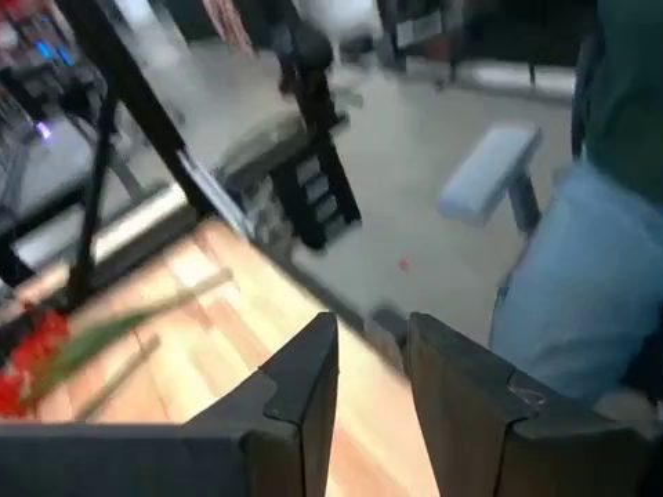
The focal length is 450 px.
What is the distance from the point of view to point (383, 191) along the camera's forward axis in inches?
84.20

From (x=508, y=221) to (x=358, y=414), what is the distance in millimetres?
1513

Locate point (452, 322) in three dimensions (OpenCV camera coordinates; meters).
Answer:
(0.391, 0.239, 1.445)

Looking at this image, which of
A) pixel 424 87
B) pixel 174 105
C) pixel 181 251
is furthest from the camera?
pixel 174 105

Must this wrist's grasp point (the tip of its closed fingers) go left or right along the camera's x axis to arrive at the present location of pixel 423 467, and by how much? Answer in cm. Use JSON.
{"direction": "right", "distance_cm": 5.6}

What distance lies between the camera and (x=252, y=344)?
47.2 centimetres

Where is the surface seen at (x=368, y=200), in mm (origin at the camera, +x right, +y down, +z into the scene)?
(173, -225, 2122)

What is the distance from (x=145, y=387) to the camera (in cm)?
47.9

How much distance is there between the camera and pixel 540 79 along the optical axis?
249.0cm

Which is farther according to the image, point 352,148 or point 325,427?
point 352,148

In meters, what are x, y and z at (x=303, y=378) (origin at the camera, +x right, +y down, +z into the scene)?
(-0.005, 0.021, 0.071)

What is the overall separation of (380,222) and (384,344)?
161.8 centimetres

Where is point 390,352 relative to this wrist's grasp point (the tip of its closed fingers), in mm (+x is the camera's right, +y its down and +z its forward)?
(37, 65, 255)

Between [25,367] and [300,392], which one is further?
[25,367]

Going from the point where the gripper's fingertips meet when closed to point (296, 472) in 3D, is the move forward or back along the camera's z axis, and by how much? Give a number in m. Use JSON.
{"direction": "back", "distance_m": 0.052}

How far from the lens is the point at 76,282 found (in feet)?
2.040

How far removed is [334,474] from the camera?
0.339 meters

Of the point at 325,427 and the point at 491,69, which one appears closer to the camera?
the point at 325,427

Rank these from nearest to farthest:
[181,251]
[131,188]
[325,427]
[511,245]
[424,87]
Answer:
[325,427] < [181,251] < [131,188] < [511,245] < [424,87]

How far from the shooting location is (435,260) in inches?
66.13

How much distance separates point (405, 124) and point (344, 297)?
7.424ft

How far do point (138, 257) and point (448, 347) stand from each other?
65.4 cm

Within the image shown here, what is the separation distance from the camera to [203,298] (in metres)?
0.560

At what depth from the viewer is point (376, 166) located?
232.5 cm

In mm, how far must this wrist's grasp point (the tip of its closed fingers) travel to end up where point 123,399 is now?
457

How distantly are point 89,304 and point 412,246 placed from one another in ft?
4.339

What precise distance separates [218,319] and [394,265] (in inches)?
49.73
